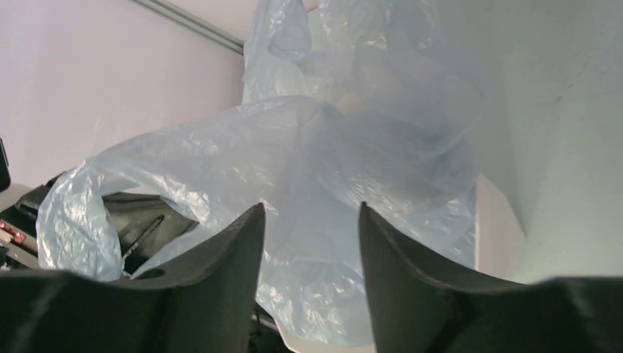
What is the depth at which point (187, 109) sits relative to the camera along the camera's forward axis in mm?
855

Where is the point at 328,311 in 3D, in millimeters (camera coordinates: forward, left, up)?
(237, -11, -101)

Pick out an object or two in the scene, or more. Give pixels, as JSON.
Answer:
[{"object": "bag", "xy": [316, 147]}]

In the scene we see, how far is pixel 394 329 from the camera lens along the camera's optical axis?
3.36 inches

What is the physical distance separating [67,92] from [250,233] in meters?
0.770

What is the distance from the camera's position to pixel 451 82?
497mm

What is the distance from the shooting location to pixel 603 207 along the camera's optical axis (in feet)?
1.171

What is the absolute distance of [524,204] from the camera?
0.409 m

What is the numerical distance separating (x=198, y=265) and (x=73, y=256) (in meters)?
0.184

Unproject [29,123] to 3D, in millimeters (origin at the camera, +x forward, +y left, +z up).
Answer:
(622, 565, 105)

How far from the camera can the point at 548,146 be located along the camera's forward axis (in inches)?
15.77

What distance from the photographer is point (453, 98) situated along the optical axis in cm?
49.1

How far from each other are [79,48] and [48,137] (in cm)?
20.4

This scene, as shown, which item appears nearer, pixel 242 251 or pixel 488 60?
pixel 242 251

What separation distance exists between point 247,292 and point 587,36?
508 millimetres

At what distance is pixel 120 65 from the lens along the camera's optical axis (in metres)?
0.734

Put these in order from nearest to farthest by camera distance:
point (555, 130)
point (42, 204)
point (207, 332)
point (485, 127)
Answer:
point (207, 332)
point (42, 204)
point (555, 130)
point (485, 127)

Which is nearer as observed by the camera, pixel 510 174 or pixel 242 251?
pixel 242 251
